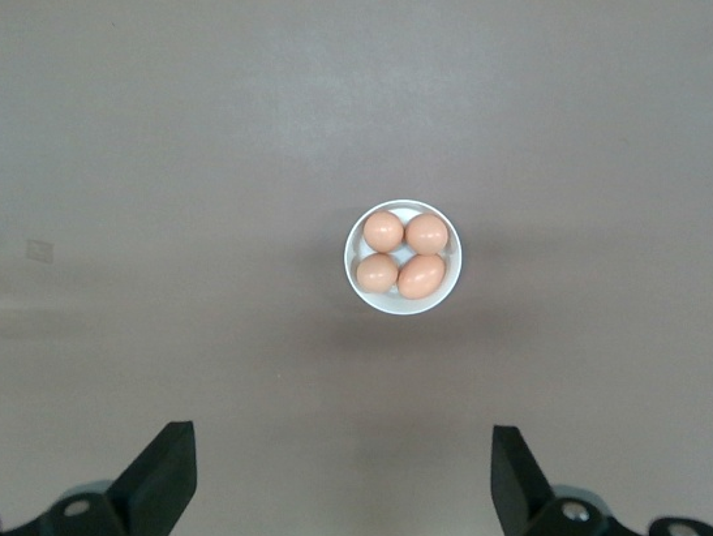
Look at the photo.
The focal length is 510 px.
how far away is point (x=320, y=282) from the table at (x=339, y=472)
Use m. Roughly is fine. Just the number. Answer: 0.24
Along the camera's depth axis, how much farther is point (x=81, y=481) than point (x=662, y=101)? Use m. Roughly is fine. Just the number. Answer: 0.13
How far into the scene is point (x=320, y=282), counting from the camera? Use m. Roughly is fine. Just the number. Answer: 0.57
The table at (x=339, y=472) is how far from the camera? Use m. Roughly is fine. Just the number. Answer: 0.62
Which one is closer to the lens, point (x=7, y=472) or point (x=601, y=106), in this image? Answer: point (x=601, y=106)
